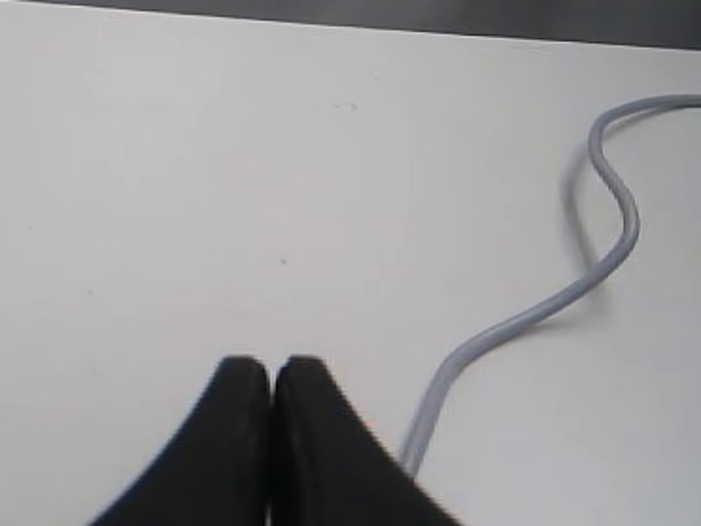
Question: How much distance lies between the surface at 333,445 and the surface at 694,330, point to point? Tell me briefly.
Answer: About 37.7cm apart.

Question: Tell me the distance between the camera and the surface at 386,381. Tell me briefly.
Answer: Maybe 38.8cm.

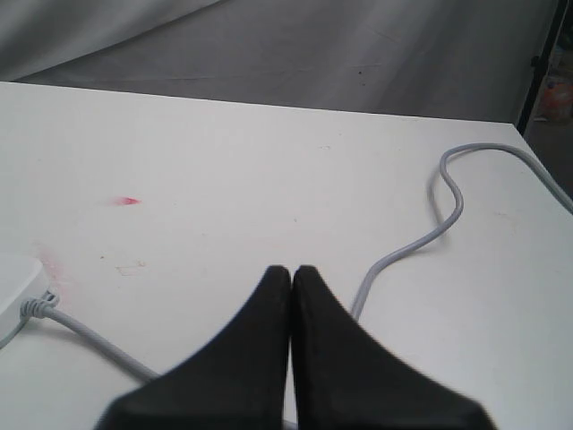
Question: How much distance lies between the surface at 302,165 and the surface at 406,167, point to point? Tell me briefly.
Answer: About 13.1cm apart.

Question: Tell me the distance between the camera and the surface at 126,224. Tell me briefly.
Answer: Maybe 42.9cm.

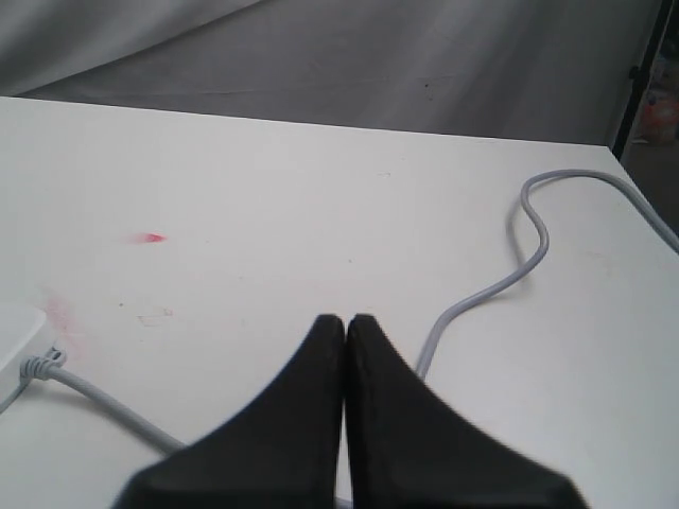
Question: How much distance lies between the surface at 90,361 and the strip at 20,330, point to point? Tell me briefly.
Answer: About 4.5cm apart.

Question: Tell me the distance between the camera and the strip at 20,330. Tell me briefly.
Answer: Maybe 32.9cm.

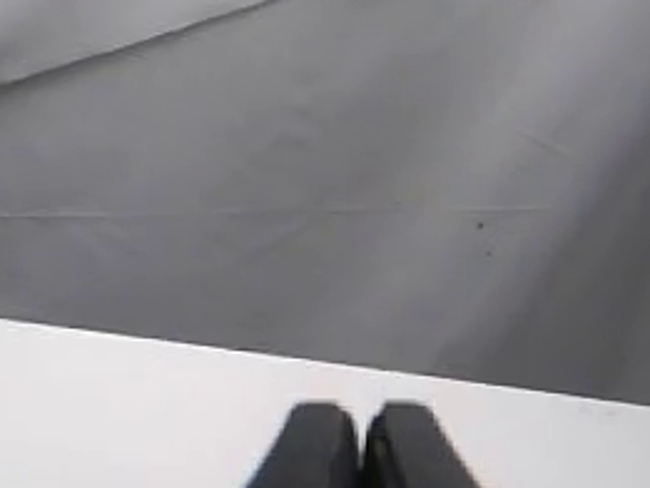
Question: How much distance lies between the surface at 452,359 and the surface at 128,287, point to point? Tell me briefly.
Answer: About 37.2cm apart.

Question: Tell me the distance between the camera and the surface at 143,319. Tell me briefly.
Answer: Maybe 138.2cm.

